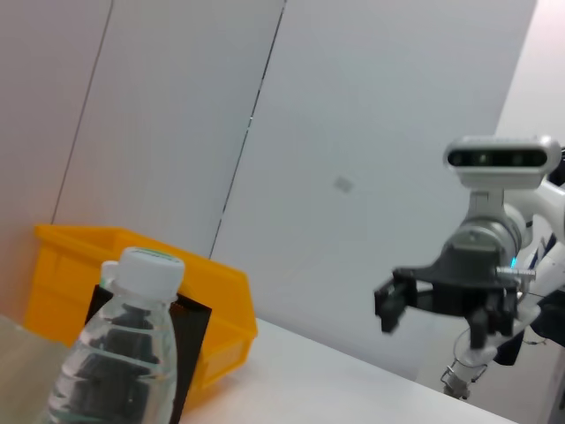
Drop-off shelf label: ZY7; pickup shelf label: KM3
1. Work out how far the point seen at (71, 266) is from the camera's viewpoint.
about 53.8 centimetres
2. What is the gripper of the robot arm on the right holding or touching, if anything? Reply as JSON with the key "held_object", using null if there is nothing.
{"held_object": null}
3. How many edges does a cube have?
A cube has 12 edges.
4. Tell me the distance from the viewpoint to the point seen at (192, 340).
about 45.7 centimetres
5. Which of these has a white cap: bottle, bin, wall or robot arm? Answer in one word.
Bottle
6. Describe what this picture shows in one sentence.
A clear plastic container with a white lid stands in front of a dark item and a yellow-orange bin on a white surface, with a robot arm on the right and pale panels behind.
7. Kindly provide the distance between the point seen at (71, 266) and the point seen at (192, 340).
about 16.5 centimetres
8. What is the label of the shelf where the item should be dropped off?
The item should be dropped off at the shelf labelled ZY7.
